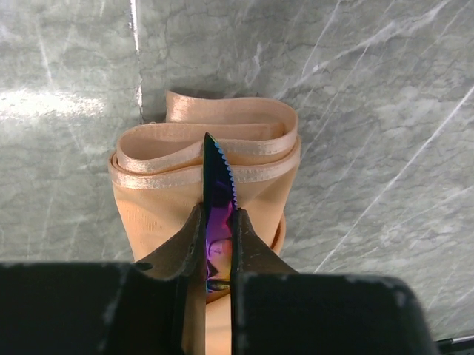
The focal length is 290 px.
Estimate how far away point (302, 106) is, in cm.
15.2
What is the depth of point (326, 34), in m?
0.134
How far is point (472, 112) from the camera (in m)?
0.179
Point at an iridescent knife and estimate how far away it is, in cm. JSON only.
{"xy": [219, 188], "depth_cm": 12.9}
